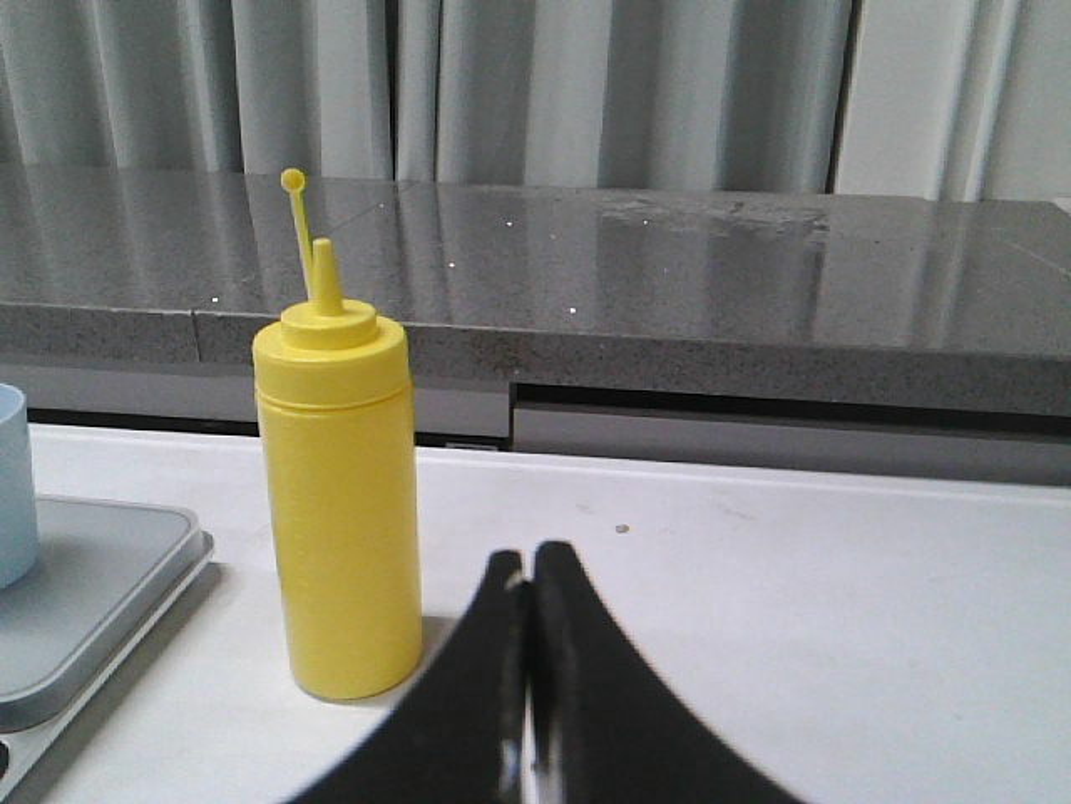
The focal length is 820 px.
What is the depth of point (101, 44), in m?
1.058
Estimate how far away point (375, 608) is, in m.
0.343
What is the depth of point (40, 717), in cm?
32.4
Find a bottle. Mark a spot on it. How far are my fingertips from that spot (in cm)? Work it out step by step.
Where the fingertips would meet: at (546, 606), depth: about 11.7 cm
Bottle: at (337, 505), depth: about 32.1 cm
Forward = object depth - fingertip depth = 32.1 - 11.7 = 20.4 cm
Right of the fingertips: about -8.1 cm
Down from the fingertips: about 1.6 cm
Total distance = sqrt(forward^2 + right^2 + down^2) = sqrt(20.4^2 + (-8.1)^2 + 1.6^2) = 22.0 cm
